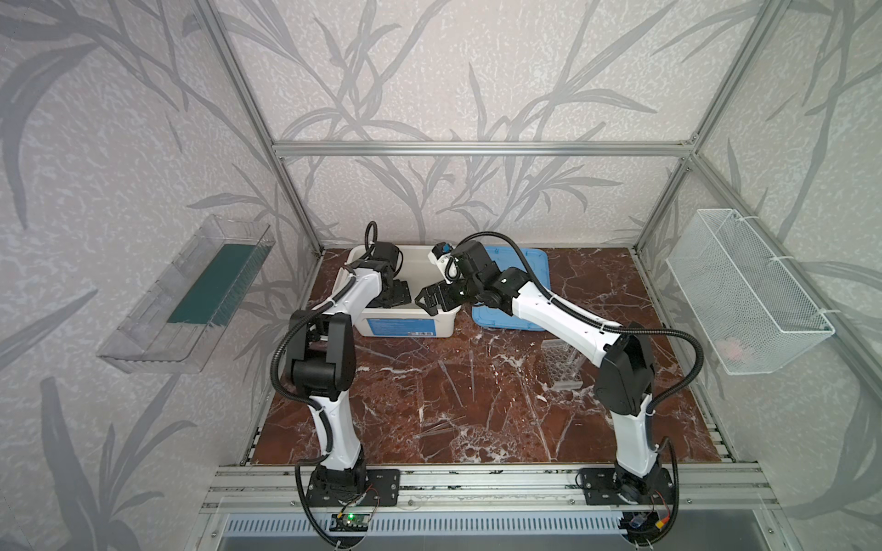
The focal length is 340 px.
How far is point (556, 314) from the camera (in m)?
0.564
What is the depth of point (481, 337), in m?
1.004
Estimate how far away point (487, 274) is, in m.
0.666
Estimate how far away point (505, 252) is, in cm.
121.8
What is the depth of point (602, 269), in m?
1.176
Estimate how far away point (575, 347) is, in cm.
56.1
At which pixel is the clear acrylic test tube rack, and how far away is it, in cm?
(556, 353), 94.0 cm
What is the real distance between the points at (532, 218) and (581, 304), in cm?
34.3
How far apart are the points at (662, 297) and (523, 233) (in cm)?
52.2
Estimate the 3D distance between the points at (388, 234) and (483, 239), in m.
0.349
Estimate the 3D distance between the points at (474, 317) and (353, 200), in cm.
55.8
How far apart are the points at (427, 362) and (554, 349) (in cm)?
36.3
